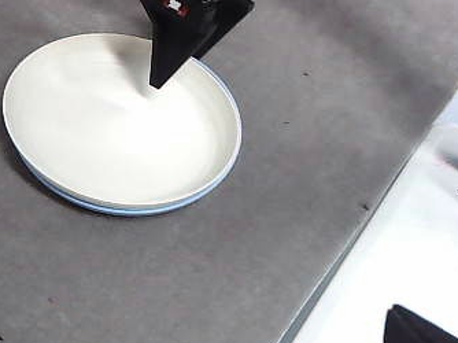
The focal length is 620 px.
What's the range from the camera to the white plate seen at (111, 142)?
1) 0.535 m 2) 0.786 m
1)

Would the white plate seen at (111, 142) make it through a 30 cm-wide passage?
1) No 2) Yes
2)

